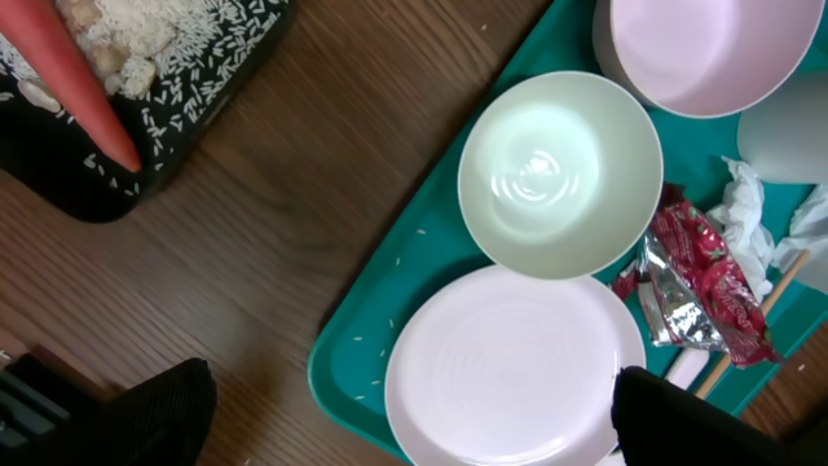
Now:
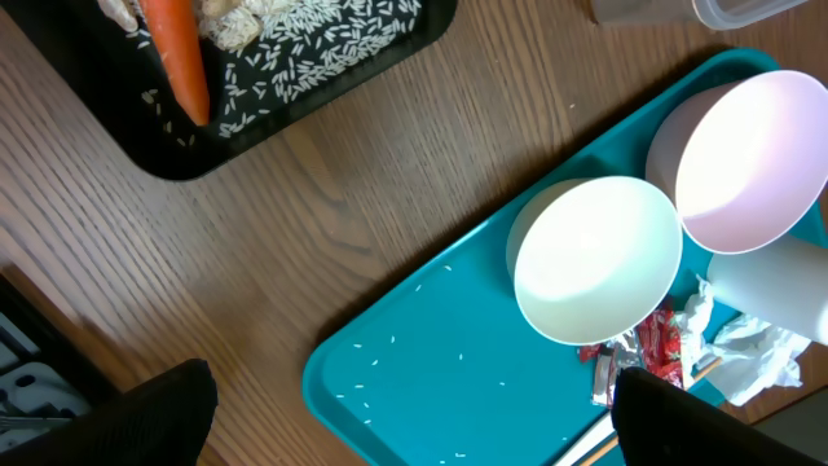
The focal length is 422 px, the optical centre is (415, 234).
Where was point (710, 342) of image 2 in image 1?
[786, 235]
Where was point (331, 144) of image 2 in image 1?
[259, 151]
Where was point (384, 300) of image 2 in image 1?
[361, 288]
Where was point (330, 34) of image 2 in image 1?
[218, 50]
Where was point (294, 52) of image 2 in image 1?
[193, 78]
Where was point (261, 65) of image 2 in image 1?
[170, 100]
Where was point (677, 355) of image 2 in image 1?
[719, 252]
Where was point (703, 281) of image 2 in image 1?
[733, 162]
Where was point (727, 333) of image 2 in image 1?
[802, 217]
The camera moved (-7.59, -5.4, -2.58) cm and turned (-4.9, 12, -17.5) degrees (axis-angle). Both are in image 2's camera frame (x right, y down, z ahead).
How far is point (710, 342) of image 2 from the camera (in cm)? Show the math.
Same point in image 1: (786, 235)
Lens distortion: small
With the camera's turn undone = (786, 235) rotated by (4.9, -12, 17.5) degrees = (642, 285)
Shift in x = 642 - 710 = -68 px
Pixels from centre = 642 - 415 = 227 px
Depth = (focal length · move right - pixels from centre · move ahead) / shift = (422 · (-7.59) - 227 · (-2.58)) / (-68) = (-3202.98 - (-585.66)) / (-68) = -2617.32 / (-68) = 38.5 cm
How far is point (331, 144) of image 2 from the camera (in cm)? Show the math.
Same point in image 1: (259, 151)
Lens distortion: small
With the camera's turn undone = (259, 151) rotated by (4.9, -12, 17.5) degrees = (188, 39)
Shift in x = 188 - 331 = -143 px
Pixels from centre = 188 - 415 = -227 px
Depth = (focal length · move right - pixels from centre · move ahead) / shift = (422 · (-7.59) - (-227) · (-2.58)) / (-143) = (-3202.98 - 585.66) / (-143) = -3788.64 / (-143) = 26.5 cm
